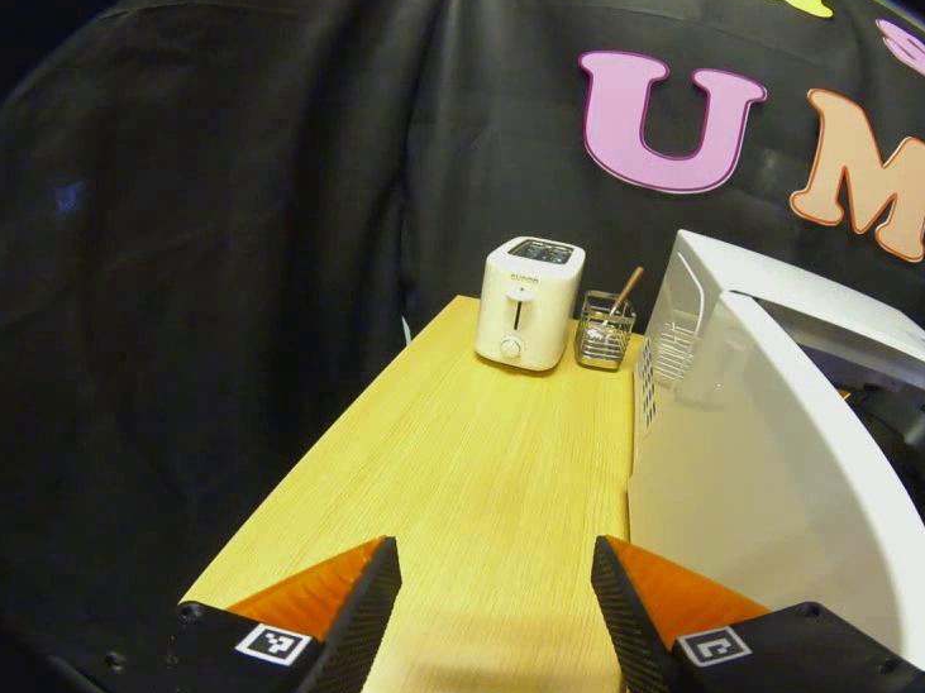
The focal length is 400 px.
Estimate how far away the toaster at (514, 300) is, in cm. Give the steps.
Physical size ≈ 12.0 cm
Opposite edges: (481, 293), (571, 313)
Size in pixels = √((571 − 481)² + (313 − 293)²) = 92 px
Depth = focal length × physical size ÷ size in pixels = 400 × 12.0 ÷ 92 = 52.2 cm
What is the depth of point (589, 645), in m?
0.233
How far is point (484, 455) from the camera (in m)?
0.404
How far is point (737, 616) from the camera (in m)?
0.075
